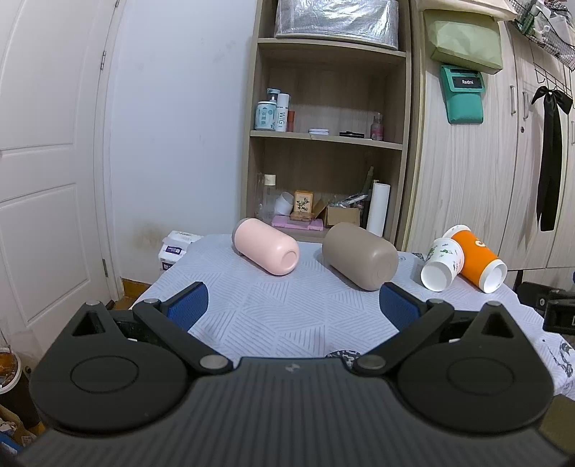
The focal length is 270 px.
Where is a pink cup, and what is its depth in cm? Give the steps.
Pixel: (268, 248)
Edge pixels: (256, 264), (276, 228)
Apparent size = sqrt((276 - 256)^2 + (264 - 228)^2) = 41 px
Physical size: about 6.0 cm
Distance = focal length * physical size / apparent size = 270 * 6.0 / 41 = 39.5 cm
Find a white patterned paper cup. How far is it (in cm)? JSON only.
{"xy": [441, 264], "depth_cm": 34.4}
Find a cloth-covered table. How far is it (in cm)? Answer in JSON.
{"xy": [288, 316], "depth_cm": 28.9}
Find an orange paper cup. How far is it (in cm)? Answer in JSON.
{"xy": [480, 264], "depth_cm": 35.4}
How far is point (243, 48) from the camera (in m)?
0.988
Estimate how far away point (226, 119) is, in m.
1.079
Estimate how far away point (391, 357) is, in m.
0.060
